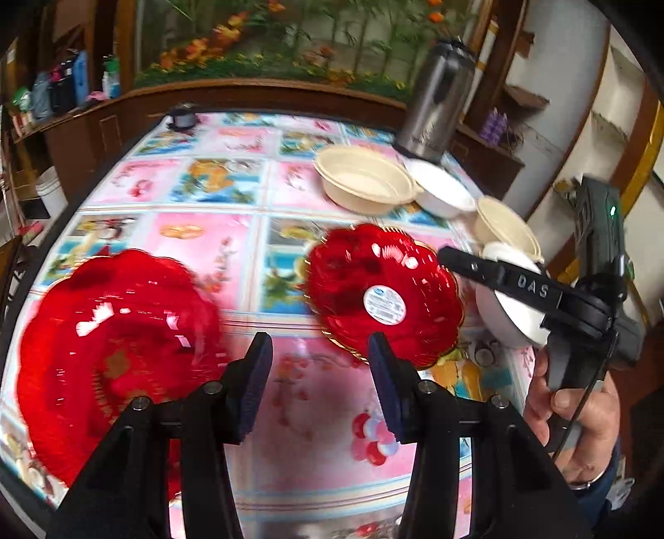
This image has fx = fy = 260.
- Camera-wise, the spot at pixel 185,438 or the spot at pixel 372,260, which is closer?
[1] the spot at pixel 372,260 [2] the spot at pixel 185,438
- 2
- In this picture, how far from the camera is the spot at pixel 277,440?
[1] 0.682 m [2] 0.252 m [3] 0.154 m [4] 0.415 m
- 3
- How far into the scene is the spot at pixel 141,263, counting from the camera?
[1] 0.305 m [2] 0.174 m
- 2
